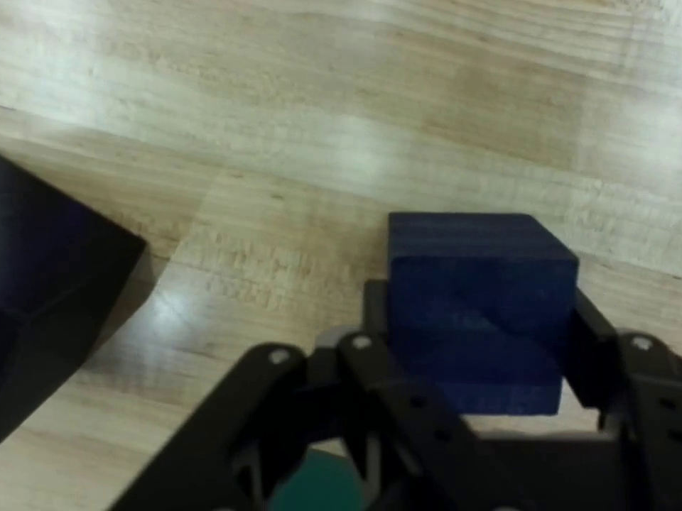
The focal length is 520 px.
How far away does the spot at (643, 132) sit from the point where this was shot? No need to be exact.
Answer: 17 centimetres
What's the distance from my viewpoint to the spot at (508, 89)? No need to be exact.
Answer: 17 centimetres
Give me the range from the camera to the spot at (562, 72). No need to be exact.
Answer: 17 centimetres
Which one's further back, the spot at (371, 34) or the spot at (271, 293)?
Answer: the spot at (271, 293)
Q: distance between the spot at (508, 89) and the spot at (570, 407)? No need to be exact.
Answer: 13 centimetres
